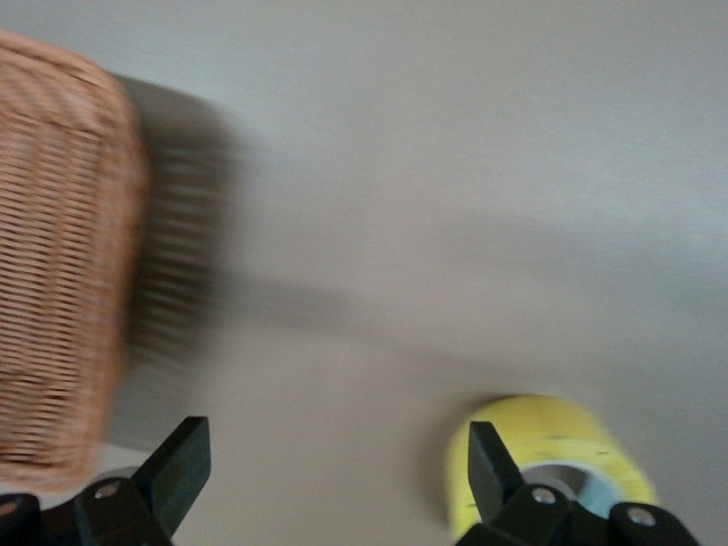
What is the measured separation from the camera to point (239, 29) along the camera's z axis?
0.821ft

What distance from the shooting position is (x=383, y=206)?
264 millimetres

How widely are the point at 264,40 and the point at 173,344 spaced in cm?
19.8

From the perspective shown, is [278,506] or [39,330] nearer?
[39,330]

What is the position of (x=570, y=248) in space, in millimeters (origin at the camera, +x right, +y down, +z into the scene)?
(119, -17, 258)

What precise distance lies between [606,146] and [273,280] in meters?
0.210

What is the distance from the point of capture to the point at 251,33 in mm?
250

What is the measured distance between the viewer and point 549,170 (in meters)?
0.250

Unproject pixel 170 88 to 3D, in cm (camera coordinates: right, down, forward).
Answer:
(-11.7, -11.2, 25.9)

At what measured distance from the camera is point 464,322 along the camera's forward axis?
10.78 inches

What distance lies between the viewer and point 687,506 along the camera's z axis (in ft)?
0.933

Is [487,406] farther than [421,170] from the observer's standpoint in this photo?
Yes

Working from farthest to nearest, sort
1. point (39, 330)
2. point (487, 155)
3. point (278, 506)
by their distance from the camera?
point (278, 506) → point (39, 330) → point (487, 155)

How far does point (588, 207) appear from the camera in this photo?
0.252 metres

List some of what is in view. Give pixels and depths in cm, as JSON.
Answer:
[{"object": "brown basket", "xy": [57, 262], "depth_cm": 26.4}]

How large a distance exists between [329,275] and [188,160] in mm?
110

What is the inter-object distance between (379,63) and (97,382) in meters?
0.233

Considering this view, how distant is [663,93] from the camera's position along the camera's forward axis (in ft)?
0.775
